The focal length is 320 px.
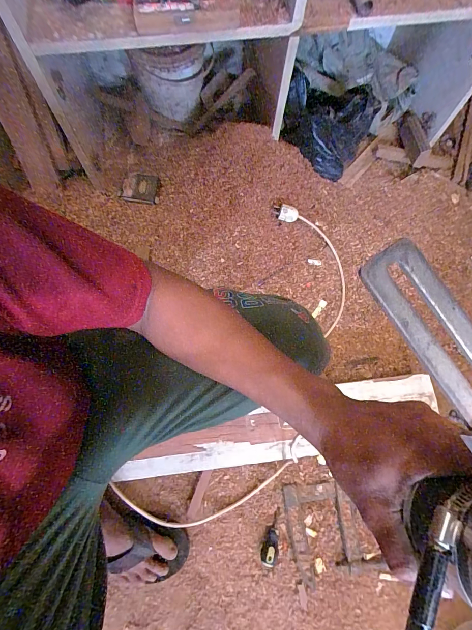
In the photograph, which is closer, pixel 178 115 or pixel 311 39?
pixel 311 39

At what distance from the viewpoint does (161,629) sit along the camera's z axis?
594 millimetres

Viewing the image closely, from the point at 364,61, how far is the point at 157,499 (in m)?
1.190

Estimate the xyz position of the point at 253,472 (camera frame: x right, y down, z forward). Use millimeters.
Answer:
(35, 327, 660)

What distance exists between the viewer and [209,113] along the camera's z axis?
86.0 centimetres

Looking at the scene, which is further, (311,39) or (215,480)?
(311,39)

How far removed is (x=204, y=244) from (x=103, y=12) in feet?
1.417

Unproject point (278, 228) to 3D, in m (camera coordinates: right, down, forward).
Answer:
(0.106, -0.213, 0.785)

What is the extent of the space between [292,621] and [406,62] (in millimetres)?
1335

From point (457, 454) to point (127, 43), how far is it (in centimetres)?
72.3

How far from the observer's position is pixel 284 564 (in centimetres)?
61.6

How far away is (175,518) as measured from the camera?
633mm

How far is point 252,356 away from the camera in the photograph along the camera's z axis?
28.9cm

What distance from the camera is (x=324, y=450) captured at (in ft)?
0.813

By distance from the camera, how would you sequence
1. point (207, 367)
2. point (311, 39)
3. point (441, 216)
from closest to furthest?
point (207, 367) → point (311, 39) → point (441, 216)

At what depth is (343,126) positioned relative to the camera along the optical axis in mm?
750

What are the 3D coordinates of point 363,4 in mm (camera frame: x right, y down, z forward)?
(226, -549, 562)

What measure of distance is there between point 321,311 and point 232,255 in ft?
0.821

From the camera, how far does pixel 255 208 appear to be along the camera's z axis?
768mm

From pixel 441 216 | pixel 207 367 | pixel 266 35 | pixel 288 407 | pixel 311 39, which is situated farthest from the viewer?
pixel 441 216

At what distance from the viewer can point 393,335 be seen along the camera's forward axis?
755mm

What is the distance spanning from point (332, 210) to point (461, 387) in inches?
31.49

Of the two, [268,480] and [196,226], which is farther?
[196,226]
